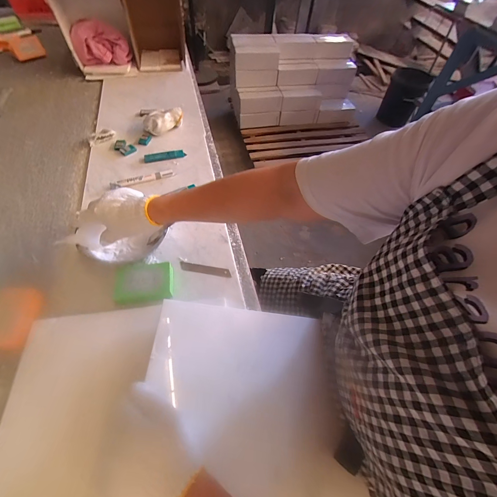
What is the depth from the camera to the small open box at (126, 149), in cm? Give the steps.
Edge pixels: (116, 140), (135, 152)
Physical span across the line of sight ~ 5.8 cm
Span in pixels = sqrt((135 - 116)**2 + (152 - 140)**2) = 22 px
Focal length ~ 260 px
Depth = focal length * physical span / span in pixels = 260 * 5.8 / 22 = 68.5 cm
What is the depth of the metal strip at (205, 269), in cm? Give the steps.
Edge pixels: (179, 265), (231, 274)
Physical span across the line of sight ~ 10.1 cm
Span in pixels = sqrt((231 - 179)**2 + (274 - 265)**2) = 53 px
Depth = focal length * physical span / span in pixels = 260 * 10.1 / 53 = 49.5 cm
